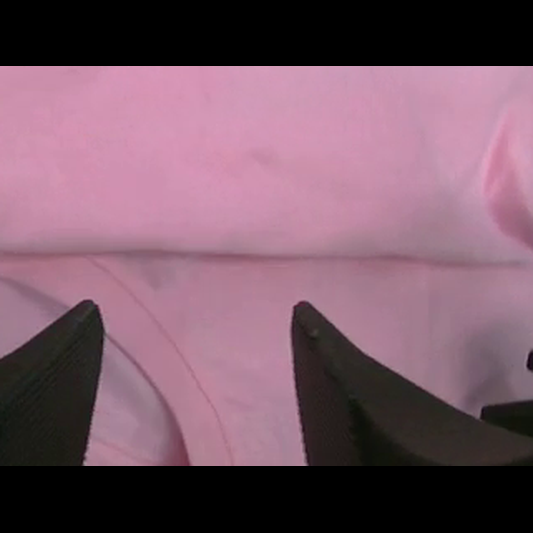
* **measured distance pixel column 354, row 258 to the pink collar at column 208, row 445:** 10.3 cm.
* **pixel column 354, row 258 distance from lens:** 29.5 cm.
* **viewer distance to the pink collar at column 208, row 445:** 25.9 cm.
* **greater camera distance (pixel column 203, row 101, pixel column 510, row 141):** Pixel column 510, row 141.
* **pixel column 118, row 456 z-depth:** 24.1 cm.
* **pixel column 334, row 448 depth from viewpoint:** 10.3 cm.
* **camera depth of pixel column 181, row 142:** 23.8 cm.
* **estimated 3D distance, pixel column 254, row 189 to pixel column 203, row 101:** 4.0 cm.
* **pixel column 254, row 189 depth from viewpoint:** 25.7 cm.
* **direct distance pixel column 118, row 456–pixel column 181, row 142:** 11.9 cm.
